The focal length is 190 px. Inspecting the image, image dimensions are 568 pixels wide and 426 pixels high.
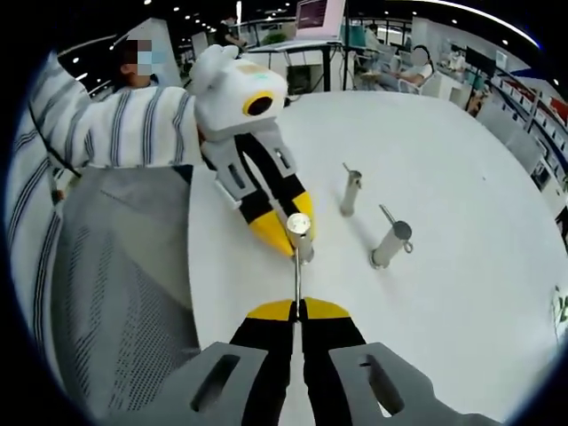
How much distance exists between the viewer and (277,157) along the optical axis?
0.18 meters

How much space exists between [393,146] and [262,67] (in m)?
0.29

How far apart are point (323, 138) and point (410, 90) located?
205.3 centimetres

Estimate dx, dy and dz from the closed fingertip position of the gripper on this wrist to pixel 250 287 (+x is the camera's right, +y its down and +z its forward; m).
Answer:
(-0.049, 0.013, 0.055)

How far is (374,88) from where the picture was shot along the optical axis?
1.66 meters

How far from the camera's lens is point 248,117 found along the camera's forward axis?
5.37 inches

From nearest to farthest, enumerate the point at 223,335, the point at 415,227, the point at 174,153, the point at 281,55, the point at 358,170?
the point at 223,335 < the point at 174,153 < the point at 415,227 < the point at 358,170 < the point at 281,55

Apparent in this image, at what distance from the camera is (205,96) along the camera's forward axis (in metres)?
0.11

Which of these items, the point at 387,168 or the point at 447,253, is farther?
the point at 387,168

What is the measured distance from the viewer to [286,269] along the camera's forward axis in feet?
0.62

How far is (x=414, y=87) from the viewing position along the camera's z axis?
1384 millimetres

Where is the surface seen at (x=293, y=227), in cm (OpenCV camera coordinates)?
(-0.1, 0.9, 14.5)

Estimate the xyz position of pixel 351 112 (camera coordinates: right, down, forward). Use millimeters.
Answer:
(141, -258, 400)

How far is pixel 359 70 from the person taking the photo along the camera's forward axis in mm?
1640

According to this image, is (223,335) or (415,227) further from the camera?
(415,227)

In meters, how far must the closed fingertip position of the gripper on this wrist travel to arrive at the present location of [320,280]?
0.06

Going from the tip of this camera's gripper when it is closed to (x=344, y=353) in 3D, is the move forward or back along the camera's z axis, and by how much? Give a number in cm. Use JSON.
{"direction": "back", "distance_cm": 7.4}

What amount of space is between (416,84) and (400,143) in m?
2.04

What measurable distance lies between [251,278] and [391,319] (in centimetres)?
15.2

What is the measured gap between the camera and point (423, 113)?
0.43 m

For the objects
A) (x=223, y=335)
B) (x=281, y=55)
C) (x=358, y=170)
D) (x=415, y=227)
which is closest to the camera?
(x=223, y=335)

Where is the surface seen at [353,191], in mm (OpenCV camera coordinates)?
(62, -26, 189)

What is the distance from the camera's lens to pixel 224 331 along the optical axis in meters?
0.15

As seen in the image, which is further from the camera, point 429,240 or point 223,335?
point 429,240

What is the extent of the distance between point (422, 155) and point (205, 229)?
400 mm

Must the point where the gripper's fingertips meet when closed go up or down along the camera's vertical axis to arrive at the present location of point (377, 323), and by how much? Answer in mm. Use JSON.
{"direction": "down", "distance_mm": 43}

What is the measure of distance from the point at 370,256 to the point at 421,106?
62.6 cm
